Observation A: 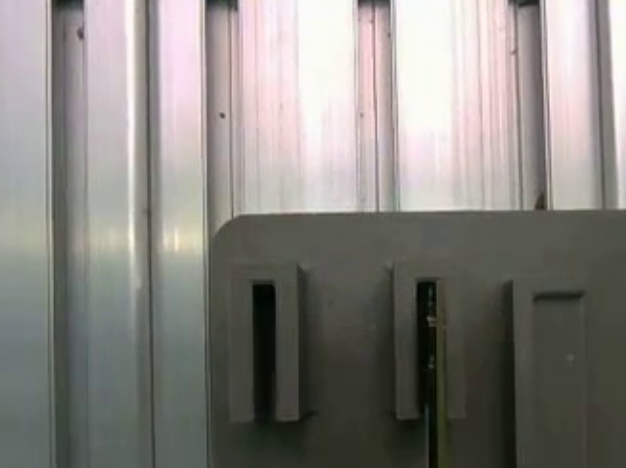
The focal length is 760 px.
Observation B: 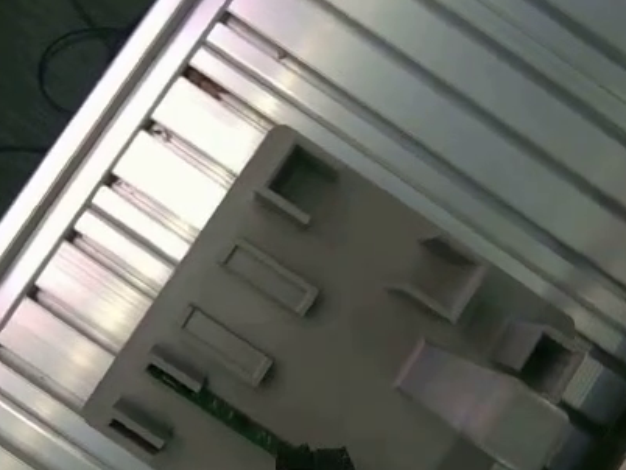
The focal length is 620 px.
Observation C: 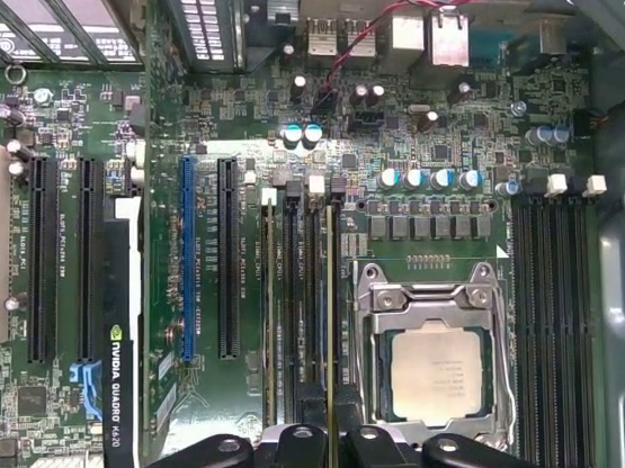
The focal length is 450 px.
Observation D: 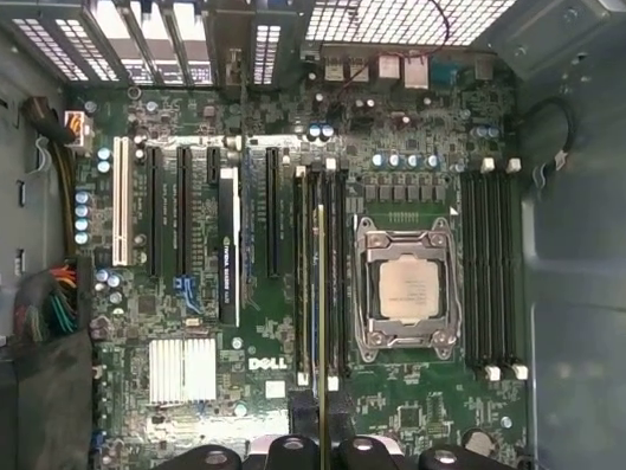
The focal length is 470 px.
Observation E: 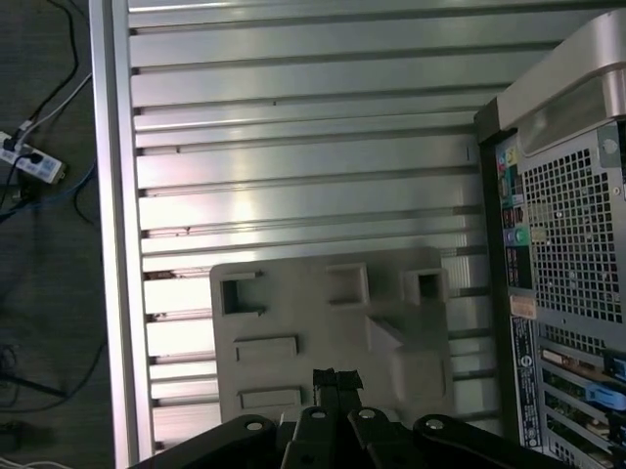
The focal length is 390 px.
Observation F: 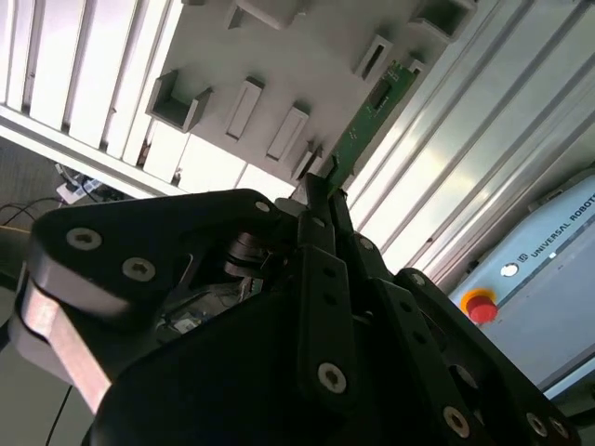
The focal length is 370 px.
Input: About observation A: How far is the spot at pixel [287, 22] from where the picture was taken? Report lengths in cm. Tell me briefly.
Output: 20.7 cm or so.
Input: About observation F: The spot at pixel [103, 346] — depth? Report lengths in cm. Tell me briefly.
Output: Depth: 6.6 cm.
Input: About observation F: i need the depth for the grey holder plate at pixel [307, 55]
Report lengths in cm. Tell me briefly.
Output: 31.5 cm or so.
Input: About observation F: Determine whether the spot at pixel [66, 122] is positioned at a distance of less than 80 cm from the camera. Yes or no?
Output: Yes.
